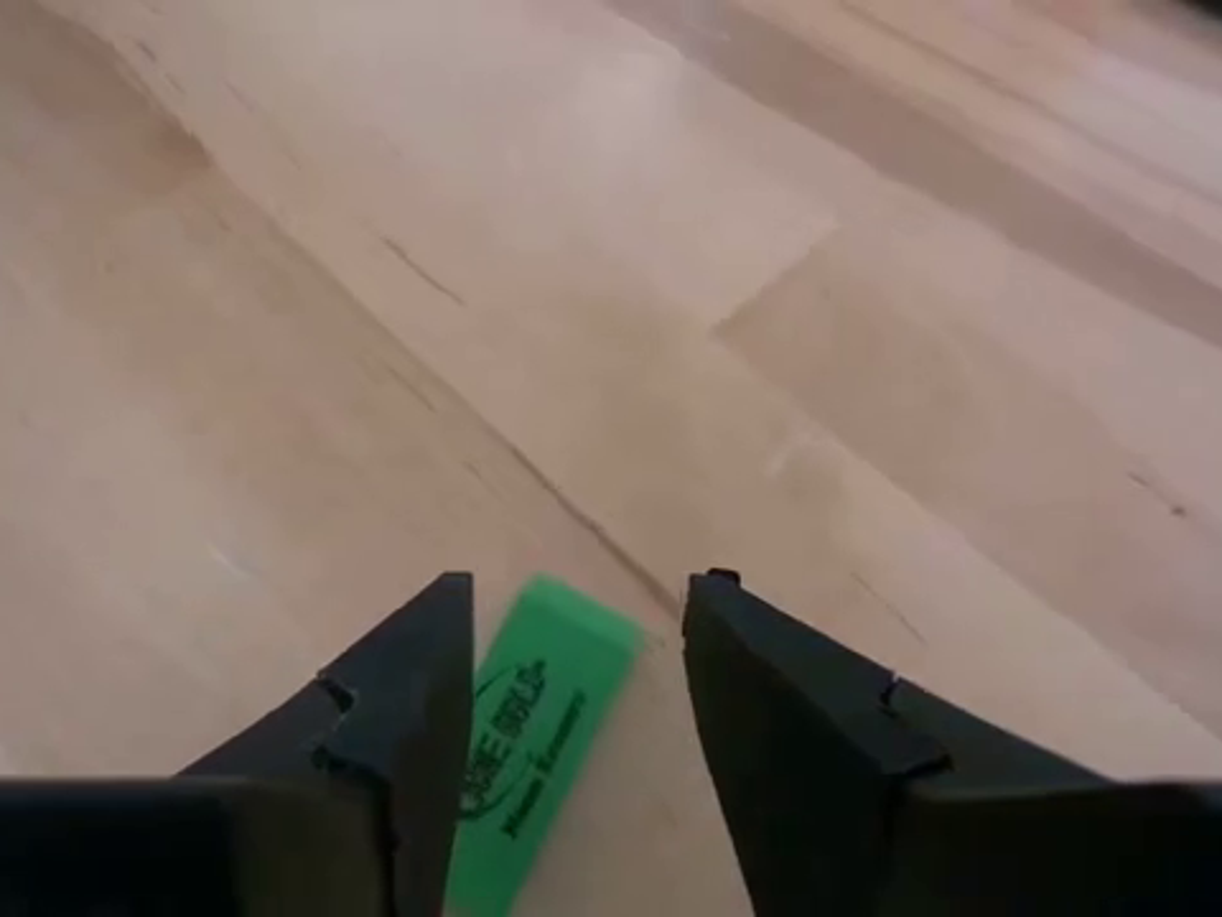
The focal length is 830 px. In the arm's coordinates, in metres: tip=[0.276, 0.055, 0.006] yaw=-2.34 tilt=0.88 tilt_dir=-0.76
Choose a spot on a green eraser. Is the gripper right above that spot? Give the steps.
Green eraser: at (553, 673)
Spot straight below the gripper: (579, 651)
Error right in the picture ≈ -0.004 m
Error up in the picture ≈ -0.003 m
Picture right, in the arm's axes = (cos(yaw), sin(yaw)) = (cos(-2.34), sin(-2.34)) = (-0.696, -0.718)
Picture up, in the arm's axes = (-sin(yaw), cos(yaw)) = (0.718, -0.696)
Move = error right × picture right + error up × picture up = -0.004 × (-0.696, -0.718) + (-0.003) × (0.718, -0.696) = (0.001, 0.005) m
Goal = tip + move = (0.276, 0.055) + (0.001, 0.005) = (0.277, 0.060) m
Distance to move = √(0.001² + 0.005²) = 0.005 m
Lined up (within 0.02 m)? 0.005 < 0.02, so yes
